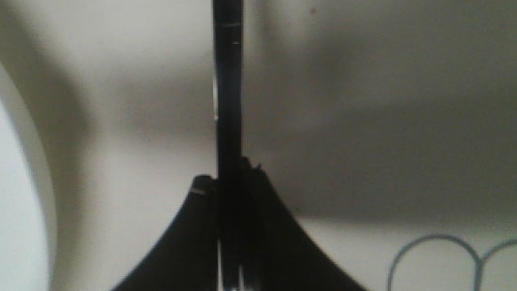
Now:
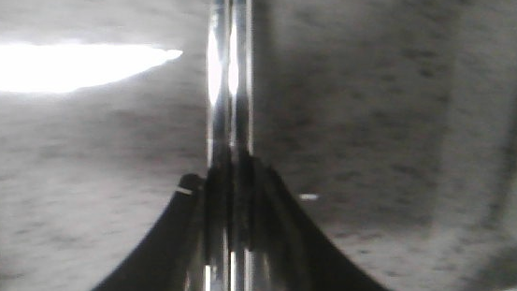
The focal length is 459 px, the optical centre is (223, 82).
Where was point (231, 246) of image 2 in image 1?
moved
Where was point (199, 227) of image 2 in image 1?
on the gripper
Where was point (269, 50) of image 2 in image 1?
moved
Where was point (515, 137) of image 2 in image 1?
out of view
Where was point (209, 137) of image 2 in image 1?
moved
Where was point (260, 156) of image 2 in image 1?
moved
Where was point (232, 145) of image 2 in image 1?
moved
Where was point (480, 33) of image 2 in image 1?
out of view
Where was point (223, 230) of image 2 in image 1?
moved
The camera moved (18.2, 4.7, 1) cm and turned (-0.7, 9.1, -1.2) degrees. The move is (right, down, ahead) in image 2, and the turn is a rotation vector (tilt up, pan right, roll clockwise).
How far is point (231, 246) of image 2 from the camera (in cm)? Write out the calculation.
Same point in image 1: it moved, so can't triangulate
Depth by eye ≈ 11.4 cm
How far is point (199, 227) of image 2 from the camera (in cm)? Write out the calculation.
Same point in image 1: it moves with the camera, so can't triangulate
Depth by eye ≈ 8.8 cm
